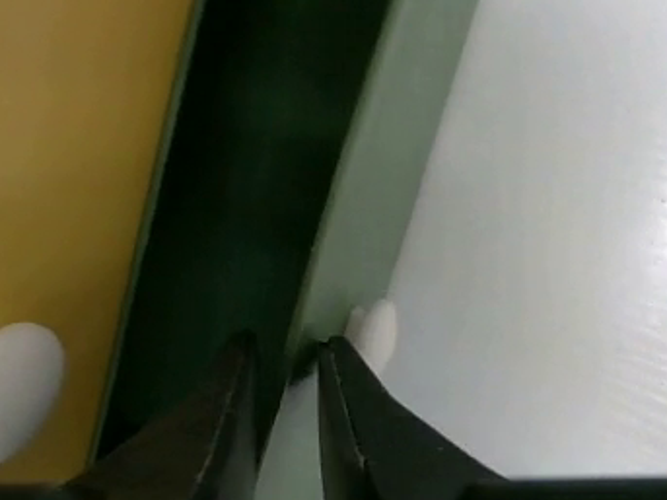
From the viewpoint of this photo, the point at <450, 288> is 195 mm away.
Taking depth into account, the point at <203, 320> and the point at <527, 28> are 105 mm apart.
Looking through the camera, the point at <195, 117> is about 185 mm away.
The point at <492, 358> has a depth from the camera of 193 mm.
